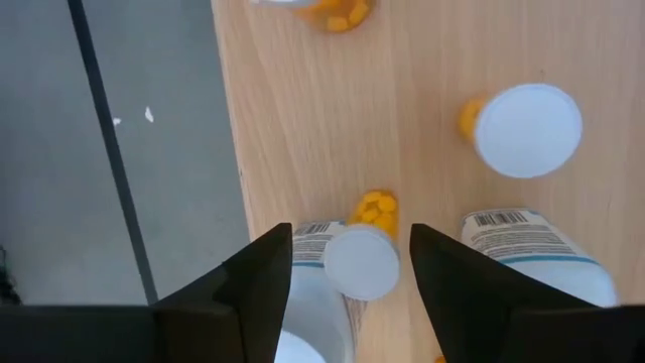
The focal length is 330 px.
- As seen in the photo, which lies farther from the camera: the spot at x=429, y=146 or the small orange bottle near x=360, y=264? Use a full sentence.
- Of the spot at x=429, y=146 and the small orange bottle near x=360, y=264, the one with the larger depth is the spot at x=429, y=146.
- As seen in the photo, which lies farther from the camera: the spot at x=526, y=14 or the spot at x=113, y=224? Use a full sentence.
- Of the spot at x=526, y=14 and the spot at x=113, y=224, the one with the larger depth is the spot at x=113, y=224.
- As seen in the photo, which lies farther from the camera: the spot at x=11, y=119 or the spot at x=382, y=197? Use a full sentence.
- Of the spot at x=11, y=119 and the spot at x=382, y=197, the one with the larger depth is the spot at x=11, y=119.
